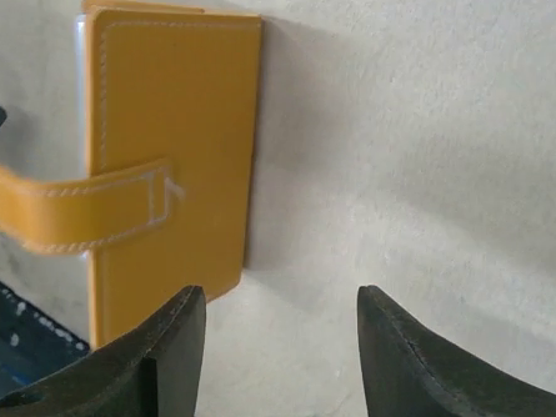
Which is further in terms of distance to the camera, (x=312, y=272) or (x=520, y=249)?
(x=312, y=272)

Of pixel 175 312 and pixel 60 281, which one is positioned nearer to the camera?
pixel 175 312

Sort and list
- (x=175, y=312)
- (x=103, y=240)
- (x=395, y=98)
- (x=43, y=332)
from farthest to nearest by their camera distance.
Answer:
1. (x=43, y=332)
2. (x=395, y=98)
3. (x=103, y=240)
4. (x=175, y=312)

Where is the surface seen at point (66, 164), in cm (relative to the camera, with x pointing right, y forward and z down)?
(-10.6, 27.5, -2.2)

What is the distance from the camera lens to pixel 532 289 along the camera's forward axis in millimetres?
170

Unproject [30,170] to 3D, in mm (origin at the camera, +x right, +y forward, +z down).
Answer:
(-132, 292, -20)

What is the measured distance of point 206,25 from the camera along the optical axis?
6.54 inches

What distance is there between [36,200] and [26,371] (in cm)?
26.1

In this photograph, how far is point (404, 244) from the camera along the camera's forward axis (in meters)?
0.19

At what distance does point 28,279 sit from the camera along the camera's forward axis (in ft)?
1.08

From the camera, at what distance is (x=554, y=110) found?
0.15 metres

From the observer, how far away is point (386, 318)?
113 mm

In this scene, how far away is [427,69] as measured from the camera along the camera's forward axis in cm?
16.9

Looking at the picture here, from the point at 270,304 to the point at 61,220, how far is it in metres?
0.11

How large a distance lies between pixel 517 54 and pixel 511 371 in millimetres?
104

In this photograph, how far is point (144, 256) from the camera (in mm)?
173

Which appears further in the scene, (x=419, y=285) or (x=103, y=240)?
(x=419, y=285)

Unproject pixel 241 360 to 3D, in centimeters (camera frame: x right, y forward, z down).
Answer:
(-1.7, 24.9, 7.1)

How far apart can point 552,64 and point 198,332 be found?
120mm

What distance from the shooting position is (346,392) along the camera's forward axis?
22.3cm

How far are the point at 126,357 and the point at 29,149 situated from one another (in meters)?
0.23

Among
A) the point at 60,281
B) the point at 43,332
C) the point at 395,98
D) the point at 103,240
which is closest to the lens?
the point at 103,240

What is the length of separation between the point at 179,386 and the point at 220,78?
0.11 meters
